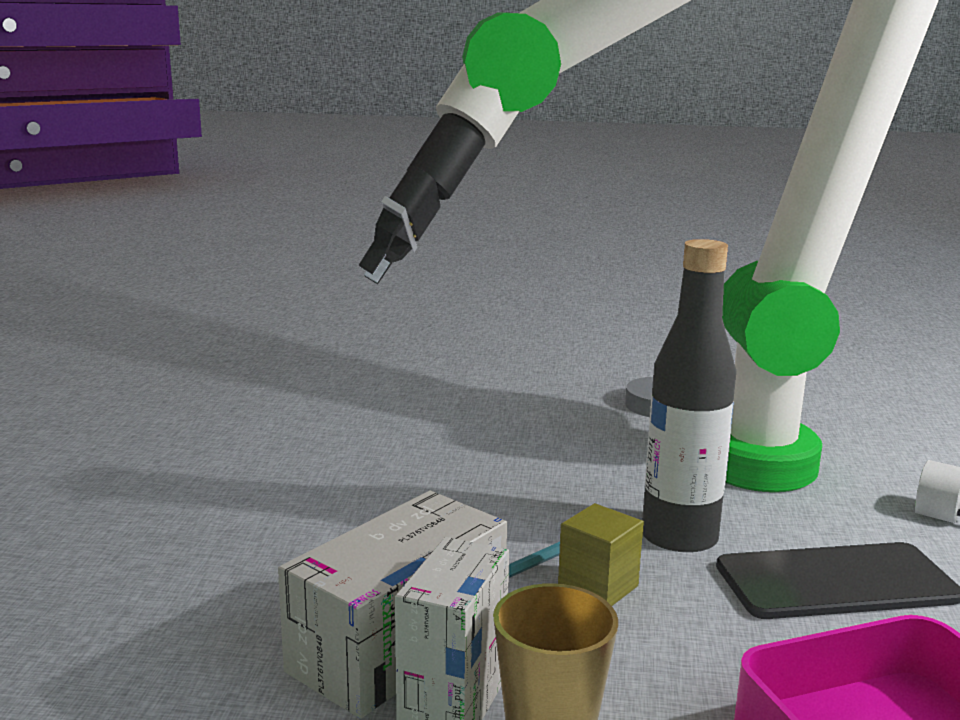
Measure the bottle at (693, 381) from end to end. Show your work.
Real size ≈ 23.6 cm
Opposite edges: (677, 551), (708, 240)
Size in pixels = √((708 − 677)² + (551 − 240)²) = 313 px
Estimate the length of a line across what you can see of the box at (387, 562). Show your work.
Real size ≈ 14.9 cm
Opposite edges: (299, 680), (439, 494)
Size in pixels = √((439 − 299)² + (680 − 494)²) = 233 px
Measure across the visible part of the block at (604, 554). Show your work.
Real size ≈ 5.7 cm
Opposite edges: (559, 551), (640, 557)
Size in pixels = √((640 − 559)² + (557 − 551)²) = 81 px
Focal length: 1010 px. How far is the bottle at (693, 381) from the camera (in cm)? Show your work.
Distance from the camera = focal length × real size ÷ size in pixels = 1010 × 23.6 ÷ 313 = 76.2 cm
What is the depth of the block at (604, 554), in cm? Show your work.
Distance from the camera = focal length × real size ÷ size in pixels = 1010 × 5.7 ÷ 81 = 71.1 cm
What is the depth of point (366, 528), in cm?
64.2
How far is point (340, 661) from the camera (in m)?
0.580
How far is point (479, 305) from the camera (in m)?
1.390
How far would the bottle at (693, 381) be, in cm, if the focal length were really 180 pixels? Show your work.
Distance from the camera = focal length × real size ÷ size in pixels = 180 × 23.6 ÷ 313 = 13.6 cm
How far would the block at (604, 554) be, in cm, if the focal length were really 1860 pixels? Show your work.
Distance from the camera = focal length × real size ÷ size in pixels = 1860 × 5.7 ÷ 81 = 130.9 cm
